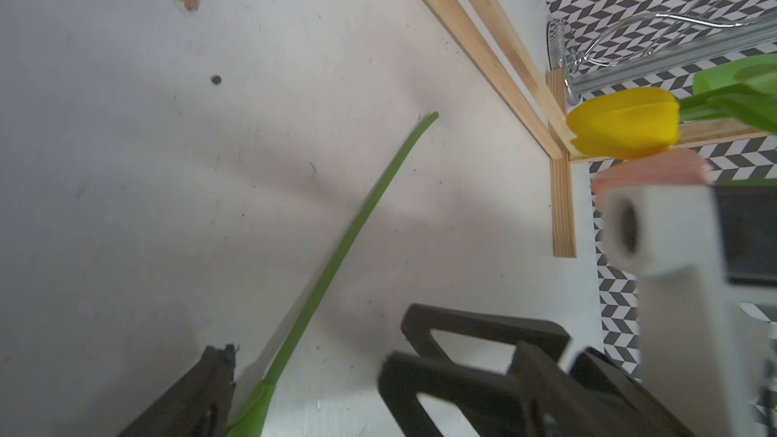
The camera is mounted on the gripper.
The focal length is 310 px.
[request] Report the distance the pink flower at pixel (652, 171) lies ahead of the fingertips along the gripper's heading.
[reply] 5.2 cm.
[request] what correction lines the end effector up with the pink flower at pixel (652, 171)? horizontal and vertical
[reply] 12.0 cm to the right; 3.4 cm up.
